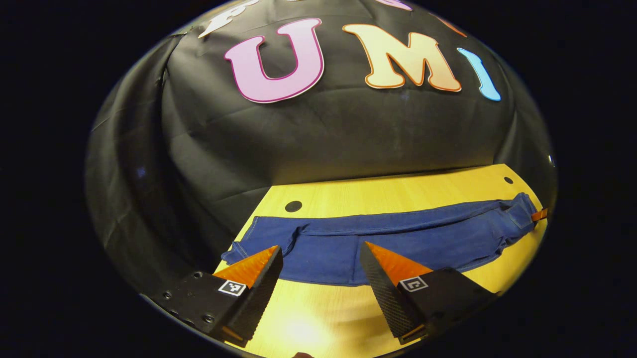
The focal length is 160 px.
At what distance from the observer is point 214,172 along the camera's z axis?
0.552 m

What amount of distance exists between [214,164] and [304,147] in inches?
15.00

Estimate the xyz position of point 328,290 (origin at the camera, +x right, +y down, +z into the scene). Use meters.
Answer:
(0.019, 0.225, 0.229)

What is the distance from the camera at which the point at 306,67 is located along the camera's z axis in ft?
0.978

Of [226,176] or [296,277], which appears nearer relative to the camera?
[296,277]

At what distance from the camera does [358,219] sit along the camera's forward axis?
370 mm

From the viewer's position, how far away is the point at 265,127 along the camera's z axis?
42.6 centimetres

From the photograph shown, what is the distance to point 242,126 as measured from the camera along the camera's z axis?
428 mm

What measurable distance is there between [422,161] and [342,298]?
18.81 inches

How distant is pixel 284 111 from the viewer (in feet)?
1.277

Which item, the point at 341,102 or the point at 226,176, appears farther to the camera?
the point at 226,176

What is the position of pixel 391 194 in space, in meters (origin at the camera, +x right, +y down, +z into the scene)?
(0.212, 0.040, 0.428)

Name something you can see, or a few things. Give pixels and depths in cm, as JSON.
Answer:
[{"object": "jeans", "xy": [398, 238], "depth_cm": 29.3}, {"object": "table", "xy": [398, 191], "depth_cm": 43.1}]

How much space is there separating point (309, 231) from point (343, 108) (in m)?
0.363

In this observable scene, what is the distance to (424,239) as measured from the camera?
268mm

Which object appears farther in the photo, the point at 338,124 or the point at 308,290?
the point at 338,124

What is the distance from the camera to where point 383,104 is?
340mm

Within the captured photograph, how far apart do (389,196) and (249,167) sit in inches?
18.80
